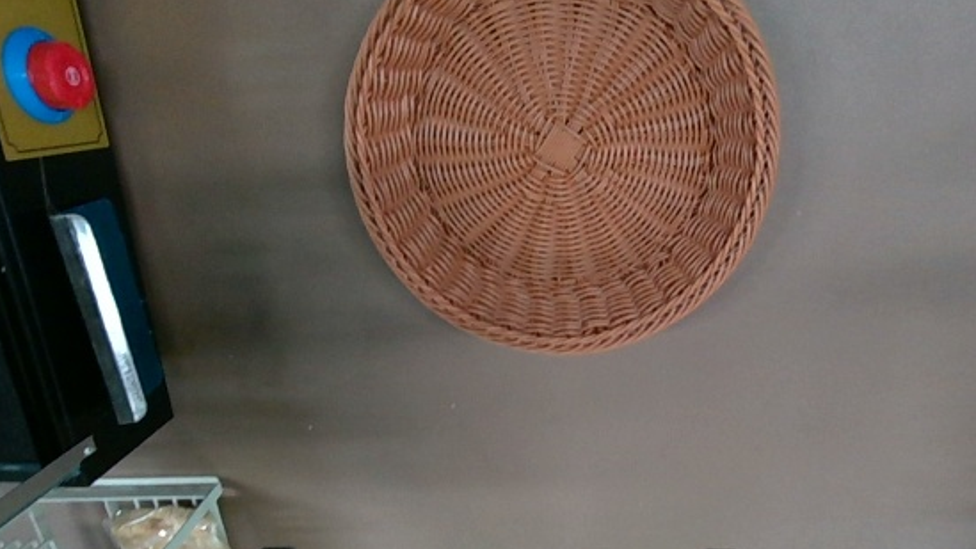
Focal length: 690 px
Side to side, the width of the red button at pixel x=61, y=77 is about 40mm.
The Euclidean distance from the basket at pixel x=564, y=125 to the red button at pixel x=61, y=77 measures 330mm.
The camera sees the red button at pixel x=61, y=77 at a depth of 442mm.
